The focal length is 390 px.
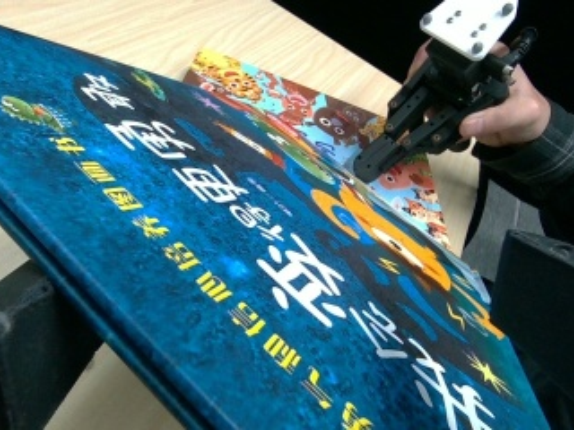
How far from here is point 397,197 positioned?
1.139 ft

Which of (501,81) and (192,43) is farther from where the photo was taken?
(192,43)

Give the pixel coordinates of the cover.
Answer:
(248,260)

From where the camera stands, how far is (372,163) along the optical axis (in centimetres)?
32.2

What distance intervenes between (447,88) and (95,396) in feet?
1.06

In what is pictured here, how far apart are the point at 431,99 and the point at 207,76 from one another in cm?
20.1

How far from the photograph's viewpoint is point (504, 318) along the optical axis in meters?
0.09

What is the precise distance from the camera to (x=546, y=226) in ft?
1.52

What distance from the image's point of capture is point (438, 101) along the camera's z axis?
1.075 ft

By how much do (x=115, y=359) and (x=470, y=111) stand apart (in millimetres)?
302

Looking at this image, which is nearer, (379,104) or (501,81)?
(501,81)

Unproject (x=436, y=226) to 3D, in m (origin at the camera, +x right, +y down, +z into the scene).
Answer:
(0.129, 0.010, 0.341)

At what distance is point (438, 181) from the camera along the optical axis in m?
0.45

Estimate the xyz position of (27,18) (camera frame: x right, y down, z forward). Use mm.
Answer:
(-252, -191, 361)

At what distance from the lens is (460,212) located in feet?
1.41

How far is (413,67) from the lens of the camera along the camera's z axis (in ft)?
1.14

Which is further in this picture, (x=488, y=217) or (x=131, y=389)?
(x=488, y=217)

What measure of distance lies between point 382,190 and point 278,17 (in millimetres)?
360
